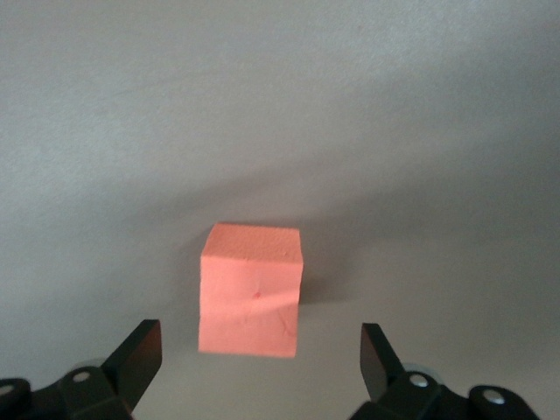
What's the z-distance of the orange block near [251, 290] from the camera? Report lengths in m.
Approximately 0.190 meters
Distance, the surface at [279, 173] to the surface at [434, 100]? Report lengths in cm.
Approximately 11.0 centimeters
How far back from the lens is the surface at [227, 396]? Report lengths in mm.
Approximately 282 millimeters
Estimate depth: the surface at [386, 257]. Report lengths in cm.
Approximately 24.6 centimeters
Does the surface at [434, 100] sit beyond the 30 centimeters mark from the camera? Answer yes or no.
No
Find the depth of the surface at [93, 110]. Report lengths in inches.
Approximately 8.5 inches
